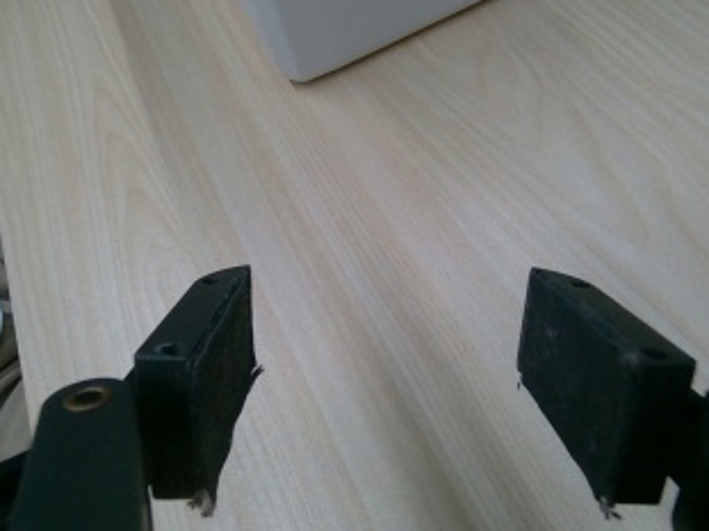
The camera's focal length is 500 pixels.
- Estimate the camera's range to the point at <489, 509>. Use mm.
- ~155 millimetres
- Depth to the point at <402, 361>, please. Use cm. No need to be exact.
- ~18 centimetres
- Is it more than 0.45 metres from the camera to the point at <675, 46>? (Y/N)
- N
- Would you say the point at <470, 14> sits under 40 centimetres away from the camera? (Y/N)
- Y
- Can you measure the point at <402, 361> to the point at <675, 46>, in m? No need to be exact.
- ~0.18 metres
